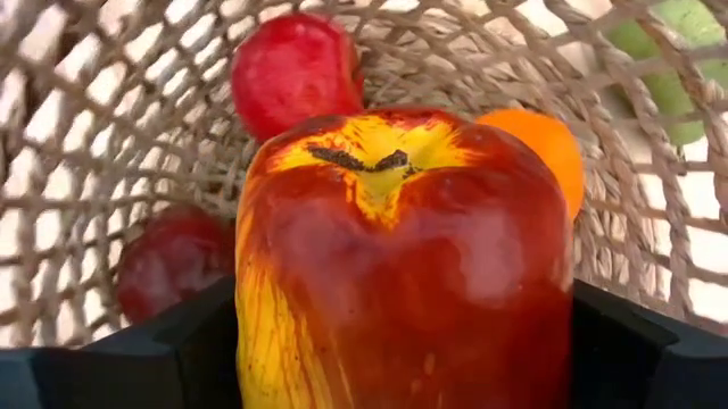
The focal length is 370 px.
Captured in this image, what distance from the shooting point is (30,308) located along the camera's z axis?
16.4cm

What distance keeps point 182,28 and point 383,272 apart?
0.610 ft

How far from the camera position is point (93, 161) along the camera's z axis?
0.19 metres

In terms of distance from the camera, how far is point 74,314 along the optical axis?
0.19m

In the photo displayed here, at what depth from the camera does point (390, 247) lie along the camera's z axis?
6.2cm

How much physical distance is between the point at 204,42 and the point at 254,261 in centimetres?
18.1

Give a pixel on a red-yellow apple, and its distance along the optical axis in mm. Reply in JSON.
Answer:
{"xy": [400, 267], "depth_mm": 61}

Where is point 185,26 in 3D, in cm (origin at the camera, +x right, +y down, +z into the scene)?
(-8.9, -9.2, 18.6)

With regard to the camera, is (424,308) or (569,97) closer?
(424,308)

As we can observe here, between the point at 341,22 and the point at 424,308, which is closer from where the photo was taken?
the point at 424,308

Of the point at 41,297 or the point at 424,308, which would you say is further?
the point at 41,297

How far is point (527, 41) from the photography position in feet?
0.63

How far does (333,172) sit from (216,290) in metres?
0.04

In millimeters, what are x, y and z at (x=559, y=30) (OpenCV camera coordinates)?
(95, -85, 176)

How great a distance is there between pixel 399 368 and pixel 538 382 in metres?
0.03

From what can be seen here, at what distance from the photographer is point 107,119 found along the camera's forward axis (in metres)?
0.19

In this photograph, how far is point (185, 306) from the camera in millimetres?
72

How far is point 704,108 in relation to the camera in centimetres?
14.7
